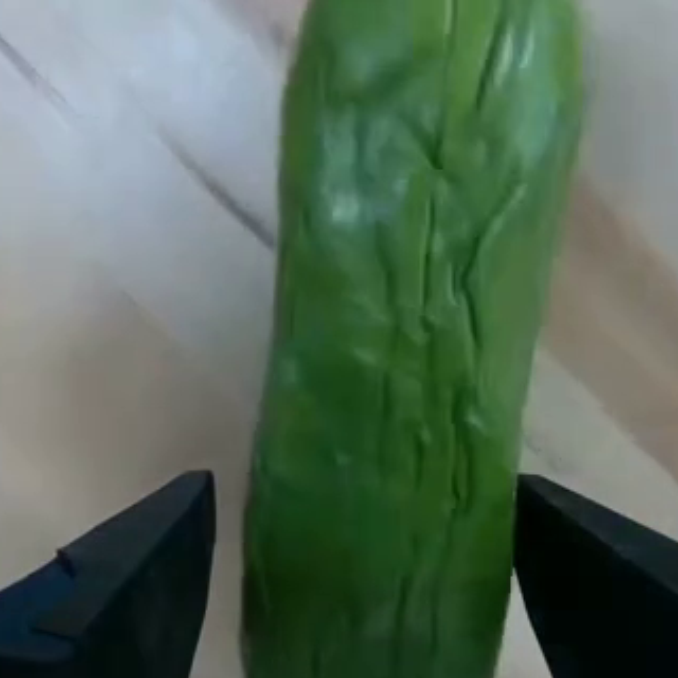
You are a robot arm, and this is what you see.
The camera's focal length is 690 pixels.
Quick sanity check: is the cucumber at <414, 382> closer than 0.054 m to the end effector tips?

Yes

